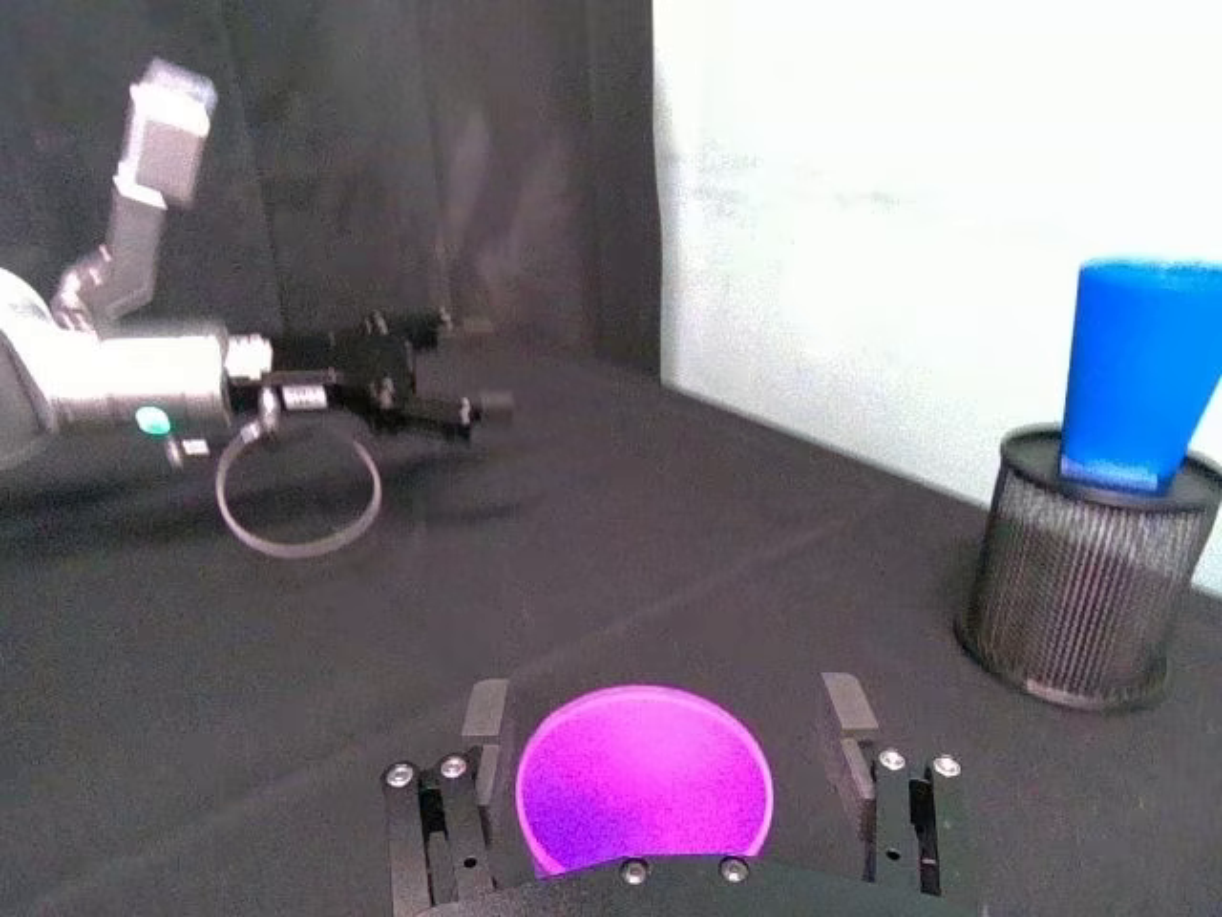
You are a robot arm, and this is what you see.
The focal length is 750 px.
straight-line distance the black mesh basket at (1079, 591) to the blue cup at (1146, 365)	3.6 in
